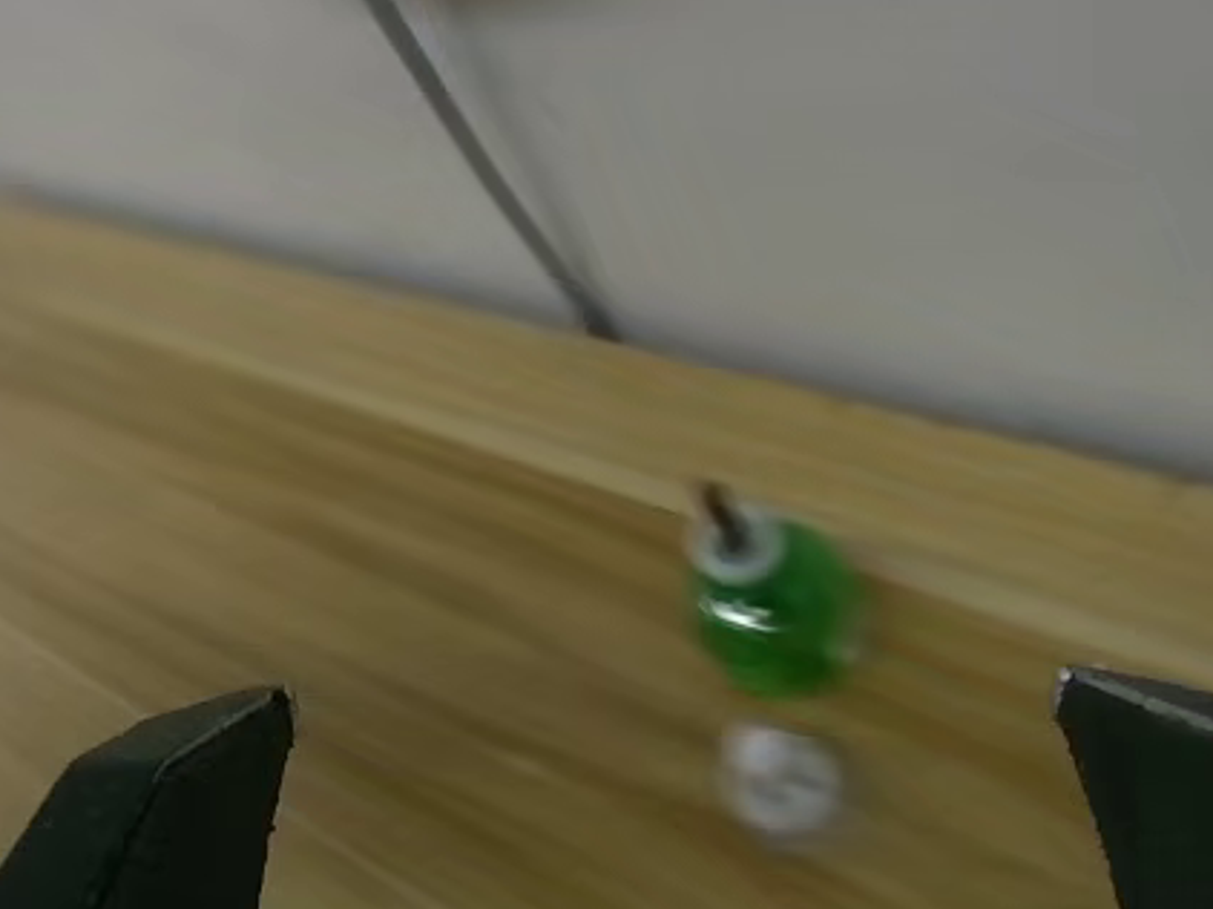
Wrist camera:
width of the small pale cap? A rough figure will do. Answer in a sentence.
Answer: A grasp on the small pale cap requires a jaw opening of about 32mm.
